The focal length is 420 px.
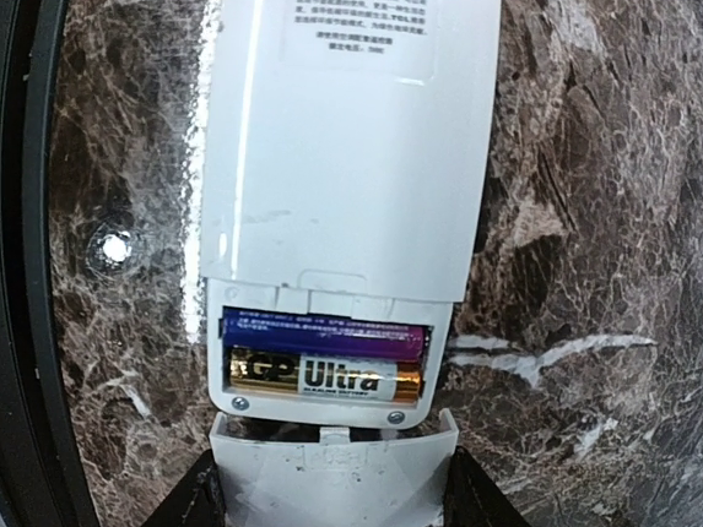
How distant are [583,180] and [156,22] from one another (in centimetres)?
11.2

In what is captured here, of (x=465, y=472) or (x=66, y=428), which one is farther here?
(x=66, y=428)

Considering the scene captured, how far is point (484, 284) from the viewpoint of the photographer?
0.101m

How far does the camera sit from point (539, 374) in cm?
10.9

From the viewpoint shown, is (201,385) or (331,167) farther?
(201,385)

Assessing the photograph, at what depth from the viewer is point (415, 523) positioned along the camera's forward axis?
94mm

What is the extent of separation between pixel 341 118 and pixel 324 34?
1.6 cm

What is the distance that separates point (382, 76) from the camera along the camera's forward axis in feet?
0.232

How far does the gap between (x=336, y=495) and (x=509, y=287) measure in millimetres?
66

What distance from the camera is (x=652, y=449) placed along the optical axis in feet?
0.401

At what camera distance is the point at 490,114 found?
0.244 ft

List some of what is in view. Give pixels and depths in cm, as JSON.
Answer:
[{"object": "loose cover plate", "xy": [334, 477], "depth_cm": 8.5}]

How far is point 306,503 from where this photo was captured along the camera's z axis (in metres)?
0.087

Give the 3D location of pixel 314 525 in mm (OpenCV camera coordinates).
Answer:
(-9, 66, 91)

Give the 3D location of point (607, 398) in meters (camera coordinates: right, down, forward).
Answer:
(0.083, 0.043, 0.113)

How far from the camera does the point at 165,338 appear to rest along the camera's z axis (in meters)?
0.100

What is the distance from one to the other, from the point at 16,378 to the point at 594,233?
0.582 feet

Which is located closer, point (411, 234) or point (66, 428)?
point (411, 234)
